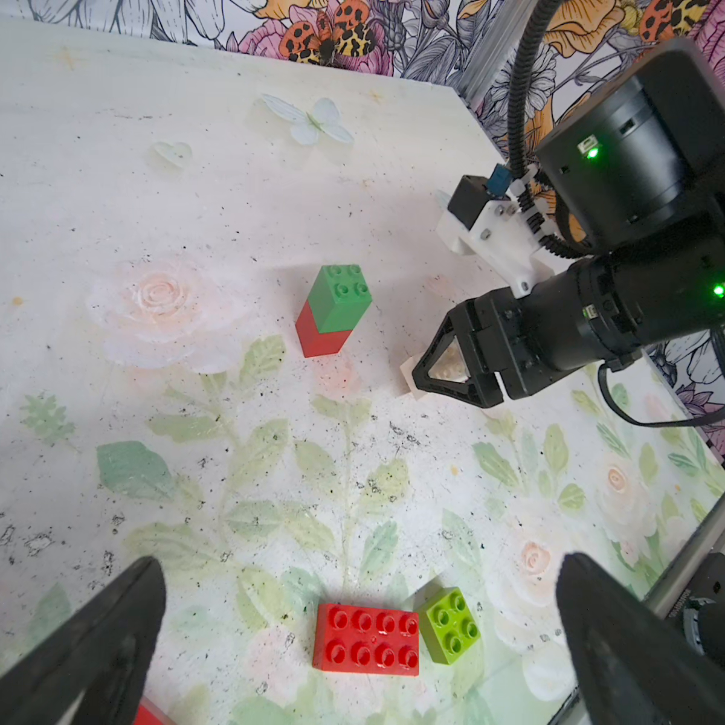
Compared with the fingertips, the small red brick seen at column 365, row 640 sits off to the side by 0.001m to the left.
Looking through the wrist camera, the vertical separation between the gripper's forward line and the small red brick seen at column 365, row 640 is 0.171m down.
